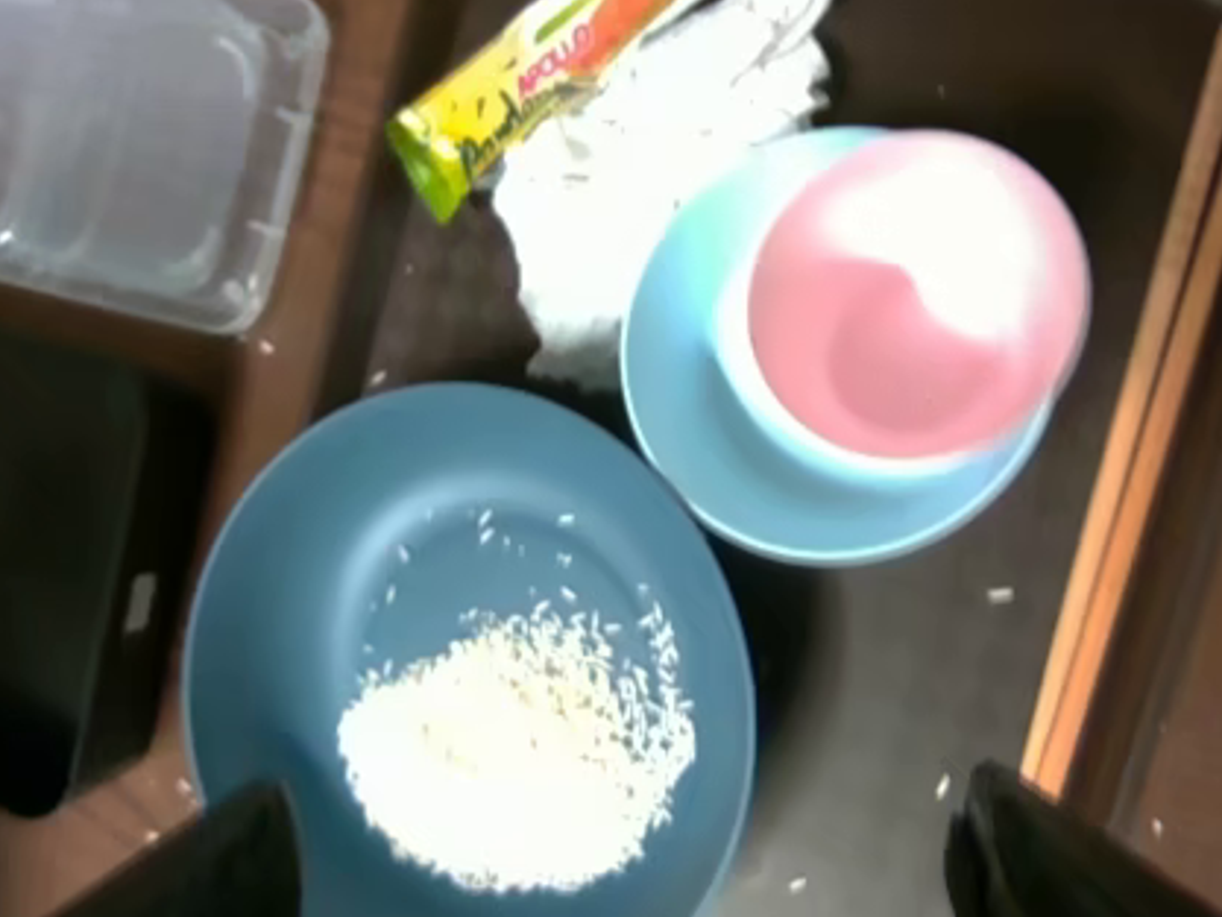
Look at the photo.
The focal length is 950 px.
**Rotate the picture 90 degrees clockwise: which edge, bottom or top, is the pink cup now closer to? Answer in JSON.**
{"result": "bottom"}

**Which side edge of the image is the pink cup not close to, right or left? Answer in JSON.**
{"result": "left"}

